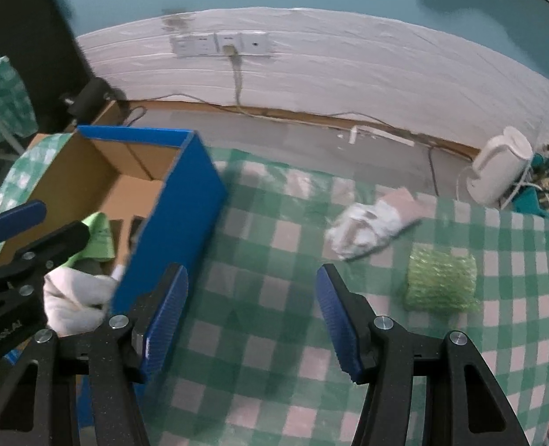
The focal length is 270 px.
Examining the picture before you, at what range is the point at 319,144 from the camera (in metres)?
0.871

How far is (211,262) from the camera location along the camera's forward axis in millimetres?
303

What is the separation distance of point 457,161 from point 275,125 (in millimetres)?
681

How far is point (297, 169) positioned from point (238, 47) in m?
0.604

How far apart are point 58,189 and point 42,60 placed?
866mm

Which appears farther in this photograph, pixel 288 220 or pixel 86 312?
pixel 288 220

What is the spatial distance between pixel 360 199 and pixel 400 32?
55.3 cm

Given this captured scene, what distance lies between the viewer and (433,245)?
31.1 cm

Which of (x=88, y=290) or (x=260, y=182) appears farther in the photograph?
(x=260, y=182)

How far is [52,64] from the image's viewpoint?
0.663 metres

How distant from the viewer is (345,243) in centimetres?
27.7

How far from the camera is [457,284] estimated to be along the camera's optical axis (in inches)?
11.25

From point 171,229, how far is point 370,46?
70.8 centimetres

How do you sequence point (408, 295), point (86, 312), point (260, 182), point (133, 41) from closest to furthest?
point (86, 312)
point (408, 295)
point (260, 182)
point (133, 41)

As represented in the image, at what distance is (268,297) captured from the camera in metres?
0.297

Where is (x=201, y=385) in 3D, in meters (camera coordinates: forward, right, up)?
(0.246, -0.074, -0.176)

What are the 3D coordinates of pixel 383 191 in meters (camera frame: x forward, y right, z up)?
(0.331, 0.141, 0.039)

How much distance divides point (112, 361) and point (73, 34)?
4.244 ft

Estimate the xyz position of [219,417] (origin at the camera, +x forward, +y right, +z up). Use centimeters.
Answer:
(23.2, -5.2, -21.0)

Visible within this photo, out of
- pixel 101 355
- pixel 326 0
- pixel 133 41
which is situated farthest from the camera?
pixel 133 41

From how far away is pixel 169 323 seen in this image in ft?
0.290

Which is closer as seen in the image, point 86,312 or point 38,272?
point 38,272

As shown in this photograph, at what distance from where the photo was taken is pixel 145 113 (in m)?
1.020
